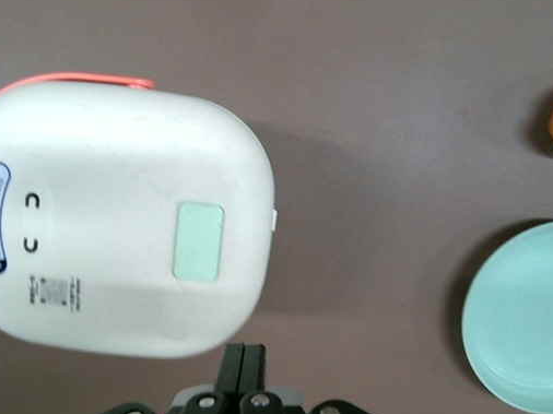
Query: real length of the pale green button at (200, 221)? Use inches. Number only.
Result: 1.7
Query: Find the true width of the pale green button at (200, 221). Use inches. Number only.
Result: 1.0
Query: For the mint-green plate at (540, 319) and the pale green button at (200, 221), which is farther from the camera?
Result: mint-green plate
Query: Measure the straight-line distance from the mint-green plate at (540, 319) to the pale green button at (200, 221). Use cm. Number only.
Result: 37.7
